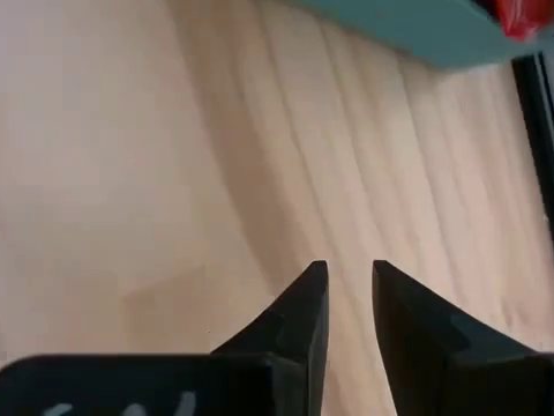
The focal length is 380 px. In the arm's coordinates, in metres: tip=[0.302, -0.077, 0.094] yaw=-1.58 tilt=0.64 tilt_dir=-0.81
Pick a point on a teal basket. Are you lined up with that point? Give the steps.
Teal basket: pixel (444, 30)
Where the gripper would land if lowered vertically: (241, 253)
Gap right in the picture ~ 0.112 m
Gap up in the picture ~ 0.136 m
Picture right, in the arm's axes = (cos(yaw), sin(yaw)) = (cos(-1.58), sin(-1.58)) = (-0.009, -1.000)
Picture up, in the arm's axes = (-sin(yaw), cos(yaw)) = (1.000, -0.009)
Move = gap right * picture right + gap up * picture up = 0.112 * (-0.009, -1.000) + 0.136 * (1.000, -0.009) = (0.135, -0.113) m
Goal = tip + move = (0.302, -0.077) + (0.135, -0.113) = (0.437, -0.190) m
Length of the move = sqrt(0.135**2 + (-0.113)**2) = 0.176 m
Lined up (within 0.02 m)? 0.176 >= 0.02, so no
